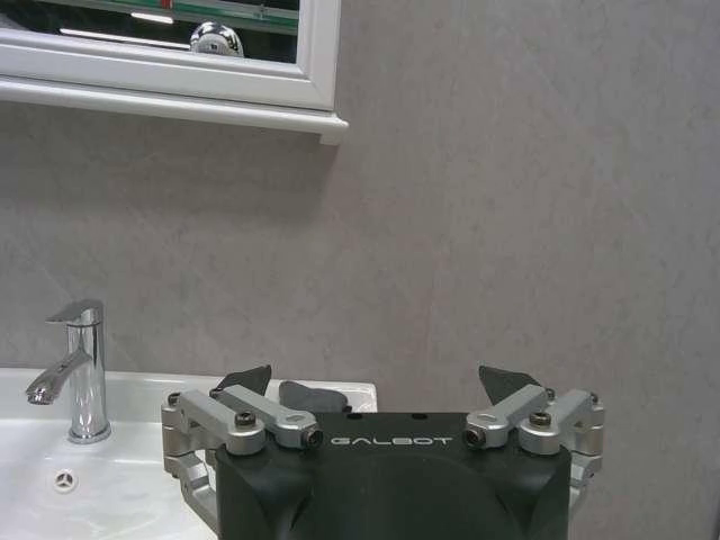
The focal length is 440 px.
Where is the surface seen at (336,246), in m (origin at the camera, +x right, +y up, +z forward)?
(-0.027, 0.039, 0.686)

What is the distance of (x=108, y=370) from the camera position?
2.192 feet

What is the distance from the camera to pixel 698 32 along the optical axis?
2.240ft

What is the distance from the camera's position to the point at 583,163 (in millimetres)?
705

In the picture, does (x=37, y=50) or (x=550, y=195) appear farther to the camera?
(x=550, y=195)

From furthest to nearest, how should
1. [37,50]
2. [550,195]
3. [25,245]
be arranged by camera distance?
[550,195] → [25,245] → [37,50]

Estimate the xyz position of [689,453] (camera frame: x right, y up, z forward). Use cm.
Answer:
(62.7, -34.2, 81.6)

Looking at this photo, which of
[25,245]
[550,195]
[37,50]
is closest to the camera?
[37,50]

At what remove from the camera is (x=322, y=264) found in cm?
68.8

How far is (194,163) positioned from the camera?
627 mm

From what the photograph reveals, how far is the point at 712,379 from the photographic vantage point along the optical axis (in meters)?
0.79

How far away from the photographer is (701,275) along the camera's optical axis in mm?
757

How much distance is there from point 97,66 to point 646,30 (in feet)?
2.55

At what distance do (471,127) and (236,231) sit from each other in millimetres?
392

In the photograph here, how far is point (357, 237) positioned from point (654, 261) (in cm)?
51.3

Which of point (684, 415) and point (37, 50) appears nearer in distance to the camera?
point (37, 50)

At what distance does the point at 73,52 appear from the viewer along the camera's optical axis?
0.50m

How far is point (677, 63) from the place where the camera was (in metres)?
0.69

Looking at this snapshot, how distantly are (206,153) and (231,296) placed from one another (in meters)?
0.21

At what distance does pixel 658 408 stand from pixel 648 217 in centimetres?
35.3

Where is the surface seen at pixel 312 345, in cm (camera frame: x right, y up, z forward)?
(-6.7, -11.9, 70.8)

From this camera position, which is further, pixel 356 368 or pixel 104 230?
pixel 356 368

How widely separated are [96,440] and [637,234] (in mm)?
893
